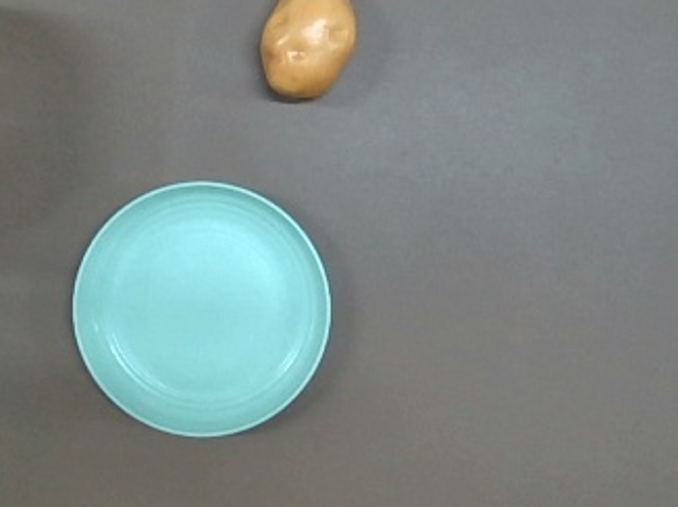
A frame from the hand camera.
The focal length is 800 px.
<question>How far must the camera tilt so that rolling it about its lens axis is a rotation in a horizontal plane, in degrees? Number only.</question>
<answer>5</answer>
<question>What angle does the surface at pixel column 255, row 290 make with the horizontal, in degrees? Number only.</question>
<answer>1</answer>
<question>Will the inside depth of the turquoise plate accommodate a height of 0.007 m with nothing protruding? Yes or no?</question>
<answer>yes</answer>
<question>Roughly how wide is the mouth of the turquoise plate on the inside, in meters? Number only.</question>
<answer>0.185</answer>
